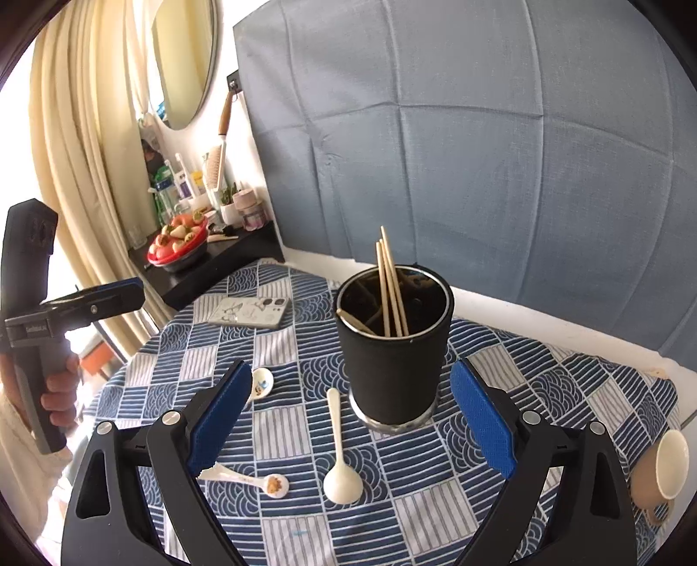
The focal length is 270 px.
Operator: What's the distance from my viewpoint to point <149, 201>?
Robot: 853 millimeters
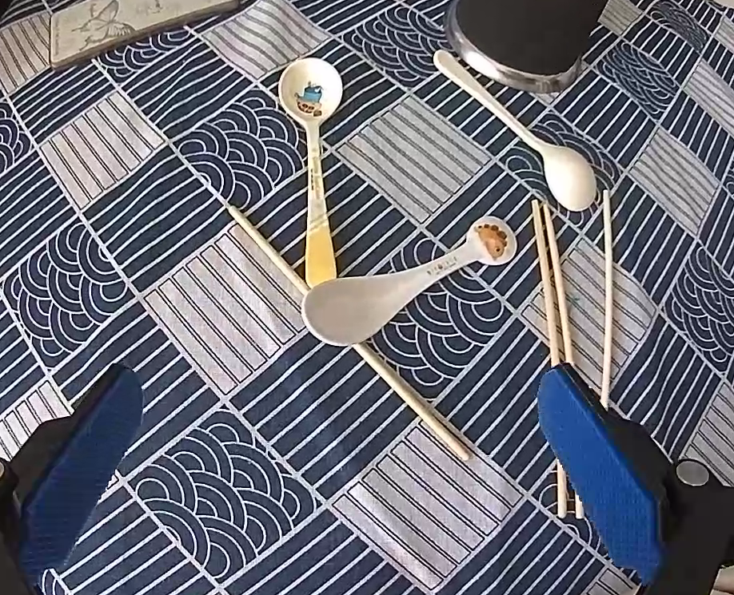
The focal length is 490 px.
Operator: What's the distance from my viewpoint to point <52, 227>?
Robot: 264 millimeters
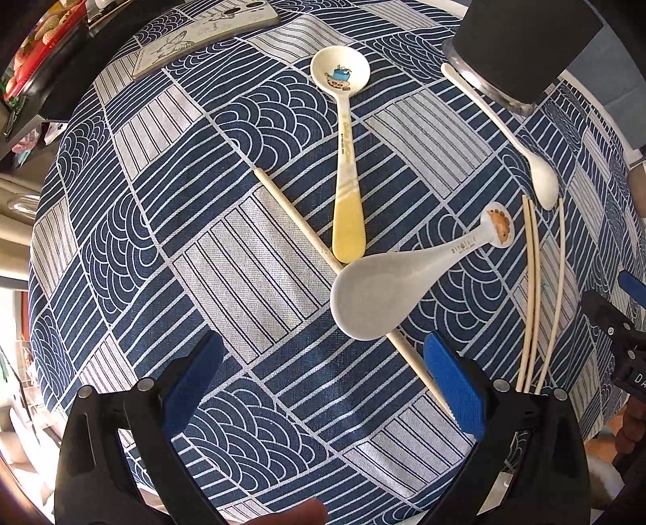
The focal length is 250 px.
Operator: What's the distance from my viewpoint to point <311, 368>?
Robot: 122 millimeters
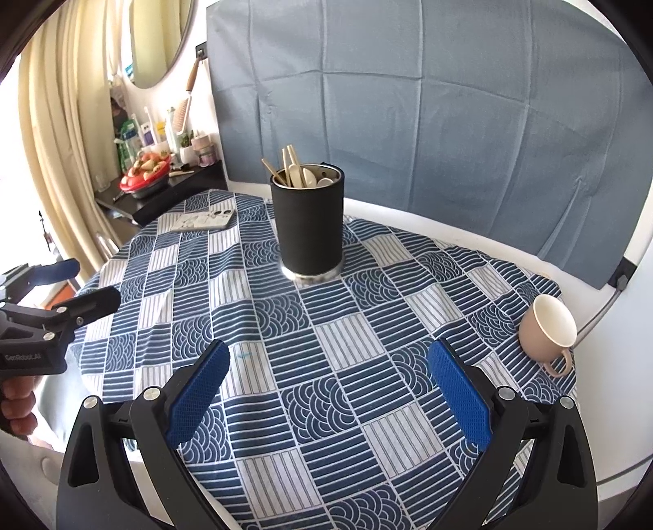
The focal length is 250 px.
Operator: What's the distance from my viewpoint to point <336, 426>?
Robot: 244 millimeters
